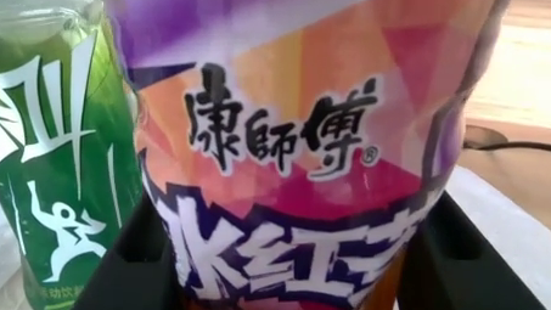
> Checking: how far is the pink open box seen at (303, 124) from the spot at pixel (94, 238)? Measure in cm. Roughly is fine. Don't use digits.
not visible
> Checking: how far is the spot at pixel (355, 105) from my camera right now? Measure in cm. Roughly is fine. Don't use digits.
five centimetres
> Okay, the spot at pixel (20, 9) versus the spot at pixel (33, 204): which one's closer to the camera?
the spot at pixel (20, 9)
> Where in the image can you see a bottle?
(294, 96)
